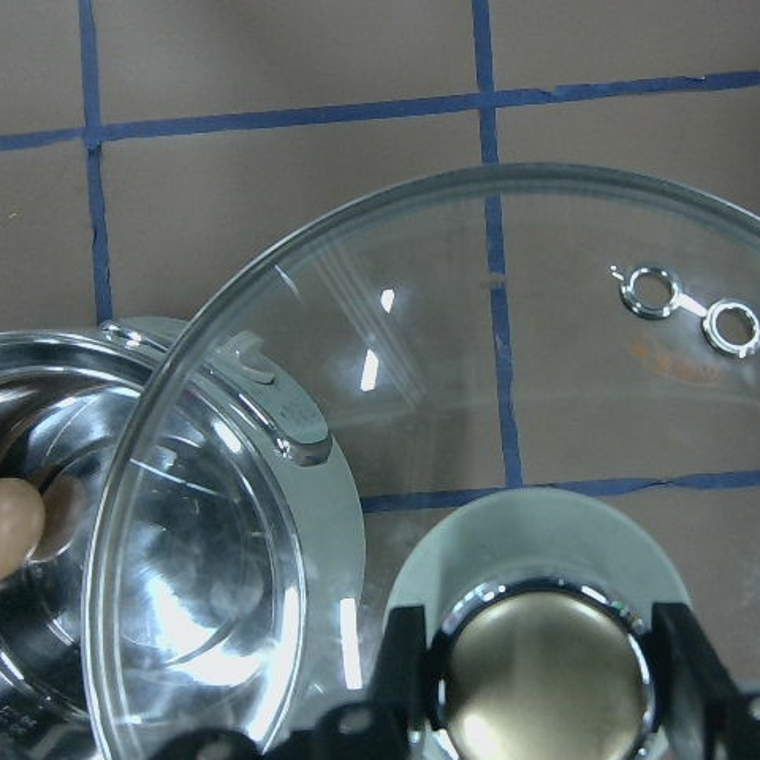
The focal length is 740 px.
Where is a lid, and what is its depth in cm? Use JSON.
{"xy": [600, 333], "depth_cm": 43.9}
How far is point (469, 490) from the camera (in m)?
0.446
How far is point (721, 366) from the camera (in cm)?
42.8
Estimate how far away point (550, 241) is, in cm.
43.5
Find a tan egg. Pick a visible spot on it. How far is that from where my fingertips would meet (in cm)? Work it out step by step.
Where the fingertips would meet: at (537, 645), depth ≈ 16.0 cm
Tan egg: at (7, 505), depth ≈ 38.4 cm
Ahead = object depth - fingertip depth = 38.4 - 16.0 = 22.4 cm
Right of the fingertips ≈ -26.1 cm
Down from the fingertips ≈ 0.8 cm
Total distance = √(ahead² + right² + down²) = √(22.4² + (-26.1)² + 0.8²) = 34.4 cm
